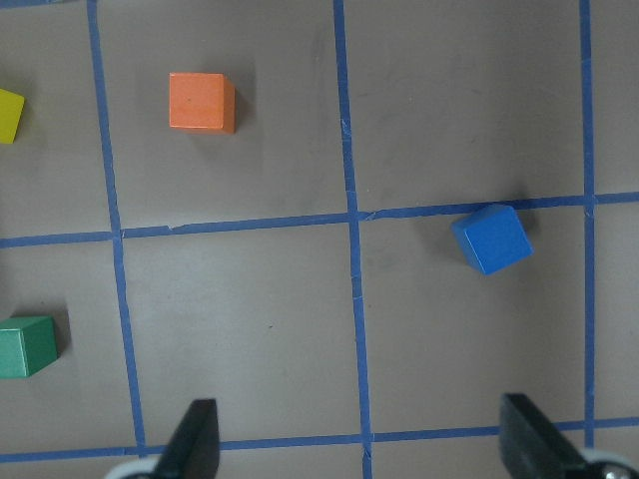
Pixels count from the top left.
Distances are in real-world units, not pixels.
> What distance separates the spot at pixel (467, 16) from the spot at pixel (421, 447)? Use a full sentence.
The segment joining the spot at pixel (467, 16) and the spot at pixel (421, 447) has a length of 45.0 centimeters.
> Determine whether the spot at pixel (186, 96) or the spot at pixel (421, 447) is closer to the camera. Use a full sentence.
Out of the spot at pixel (186, 96) and the spot at pixel (421, 447), closest to the camera is the spot at pixel (186, 96).
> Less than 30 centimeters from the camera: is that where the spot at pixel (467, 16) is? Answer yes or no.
no
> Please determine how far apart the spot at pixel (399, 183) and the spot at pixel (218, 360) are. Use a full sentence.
From the spot at pixel (399, 183) to the spot at pixel (218, 360) it is 26.9 centimeters.
